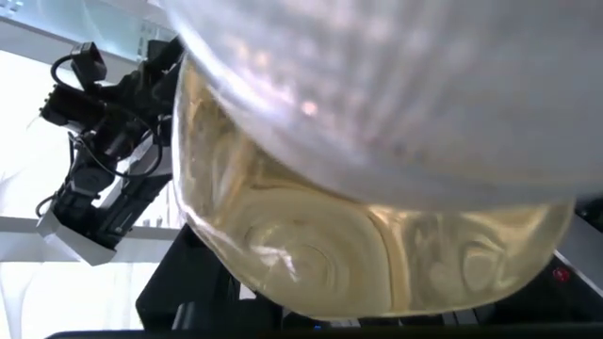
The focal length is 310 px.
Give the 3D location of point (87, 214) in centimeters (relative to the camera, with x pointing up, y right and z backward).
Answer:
(-7.4, -33.8, -48.4)

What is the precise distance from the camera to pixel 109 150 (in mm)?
436

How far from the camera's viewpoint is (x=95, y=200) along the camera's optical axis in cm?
48.7

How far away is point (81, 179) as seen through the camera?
445 mm

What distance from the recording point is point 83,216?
0.48 metres

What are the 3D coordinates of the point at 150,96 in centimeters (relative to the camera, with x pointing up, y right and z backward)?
(9.9, -21.0, -42.9)

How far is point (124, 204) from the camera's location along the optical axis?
19.12 inches

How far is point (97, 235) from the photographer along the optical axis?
1.646ft

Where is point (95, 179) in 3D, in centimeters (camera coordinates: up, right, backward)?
(-1.8, -30.2, -45.0)

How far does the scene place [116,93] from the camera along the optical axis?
427 millimetres

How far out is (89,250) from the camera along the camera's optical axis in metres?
0.50

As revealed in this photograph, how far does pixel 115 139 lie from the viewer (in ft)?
1.42
